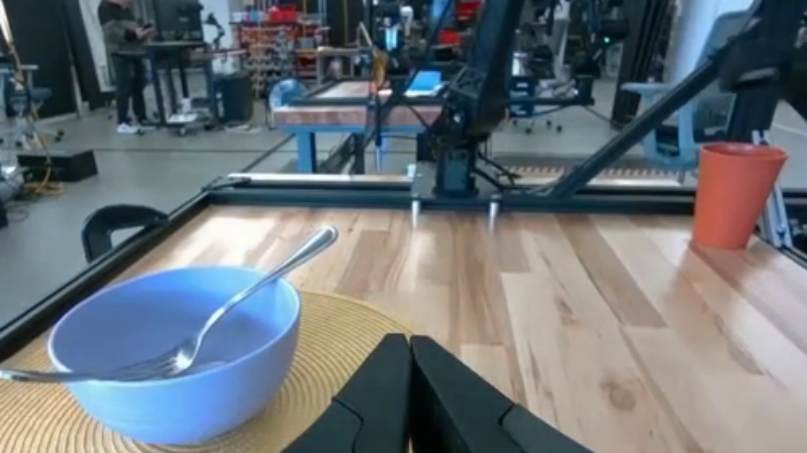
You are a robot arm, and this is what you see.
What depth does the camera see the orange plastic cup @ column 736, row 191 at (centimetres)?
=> About 60.7 cm.
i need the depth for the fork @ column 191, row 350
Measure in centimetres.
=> About 38.1 cm.
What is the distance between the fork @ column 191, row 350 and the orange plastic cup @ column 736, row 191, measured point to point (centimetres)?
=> About 62.3 cm.
